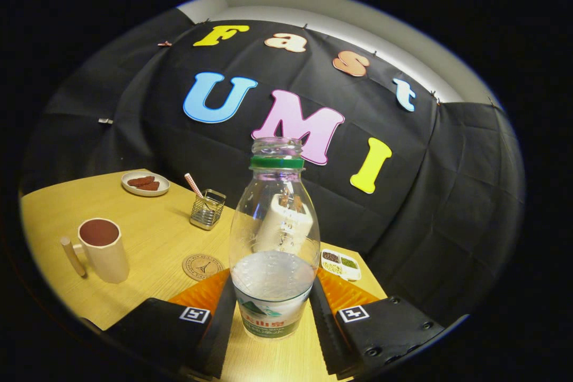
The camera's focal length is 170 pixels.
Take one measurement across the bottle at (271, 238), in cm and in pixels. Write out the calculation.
Real span ≈ 5.5 cm
Endpoints: (229, 237), (319, 240)
Span in pixels = √((319 - 229)² + (240 - 237)²) = 90 px
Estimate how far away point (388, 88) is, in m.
0.599
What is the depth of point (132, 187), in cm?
44.9
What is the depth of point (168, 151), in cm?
68.3
